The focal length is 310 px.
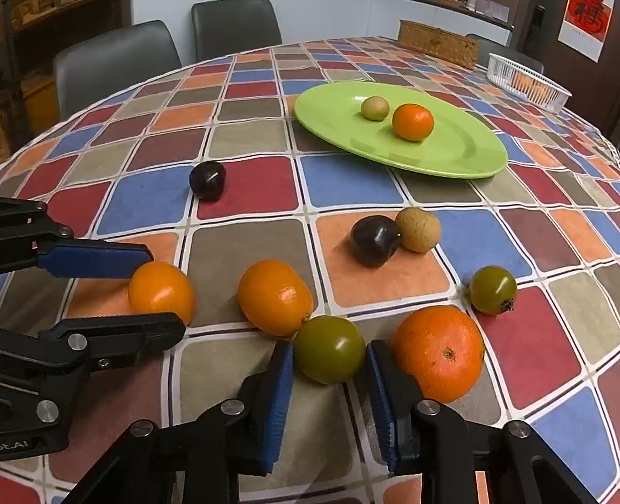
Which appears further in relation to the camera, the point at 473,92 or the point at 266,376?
the point at 473,92

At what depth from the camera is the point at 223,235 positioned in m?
0.18

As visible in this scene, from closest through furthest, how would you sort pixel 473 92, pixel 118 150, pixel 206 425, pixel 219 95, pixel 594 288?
pixel 206 425 → pixel 594 288 → pixel 118 150 → pixel 219 95 → pixel 473 92

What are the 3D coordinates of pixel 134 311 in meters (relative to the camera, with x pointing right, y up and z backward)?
(-0.081, -0.026, -0.124)

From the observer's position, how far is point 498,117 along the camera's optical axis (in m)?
0.40

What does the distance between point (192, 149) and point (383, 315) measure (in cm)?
21.3

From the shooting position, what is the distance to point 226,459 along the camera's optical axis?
60 millimetres

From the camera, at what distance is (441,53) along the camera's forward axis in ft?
2.42

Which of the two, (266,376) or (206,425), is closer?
(206,425)

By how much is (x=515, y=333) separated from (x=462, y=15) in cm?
200.4

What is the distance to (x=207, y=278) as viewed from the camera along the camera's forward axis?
15.9 centimetres

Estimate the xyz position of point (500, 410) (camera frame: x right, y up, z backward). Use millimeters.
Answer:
(90, -75, -113)

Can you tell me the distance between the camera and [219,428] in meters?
0.07

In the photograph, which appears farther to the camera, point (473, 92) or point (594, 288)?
point (473, 92)

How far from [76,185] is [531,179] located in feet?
1.50

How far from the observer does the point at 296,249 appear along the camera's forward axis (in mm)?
177

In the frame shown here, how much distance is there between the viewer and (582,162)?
358 millimetres

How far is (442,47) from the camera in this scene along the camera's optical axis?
2.380ft

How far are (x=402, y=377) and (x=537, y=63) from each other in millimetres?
1409

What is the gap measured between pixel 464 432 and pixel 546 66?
2507mm

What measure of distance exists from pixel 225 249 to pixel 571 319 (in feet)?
0.75

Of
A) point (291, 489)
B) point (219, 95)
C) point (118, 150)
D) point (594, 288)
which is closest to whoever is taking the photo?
point (291, 489)

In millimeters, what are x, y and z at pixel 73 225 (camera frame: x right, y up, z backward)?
(-178, 22, -182)
